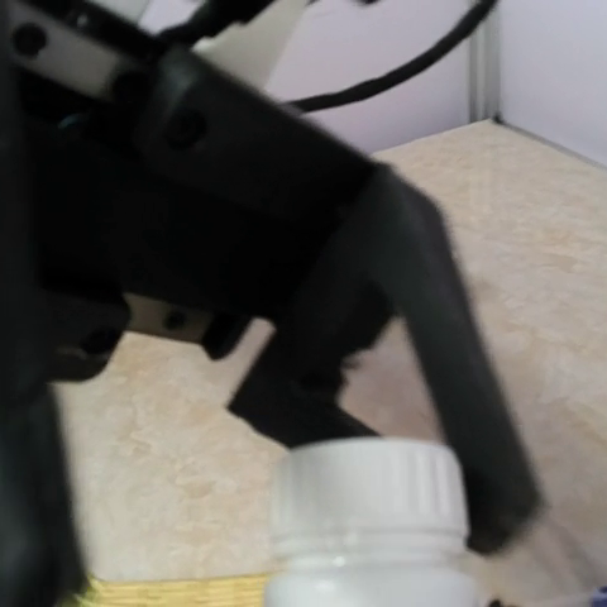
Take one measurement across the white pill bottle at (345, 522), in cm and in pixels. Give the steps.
Actual size ~ 2.8 cm
Opposite edges: (272, 522), (465, 522)
Apparent size = 465 - 272 = 193 px
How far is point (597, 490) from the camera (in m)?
0.37
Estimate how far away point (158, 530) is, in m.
0.37
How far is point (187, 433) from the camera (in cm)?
44.1
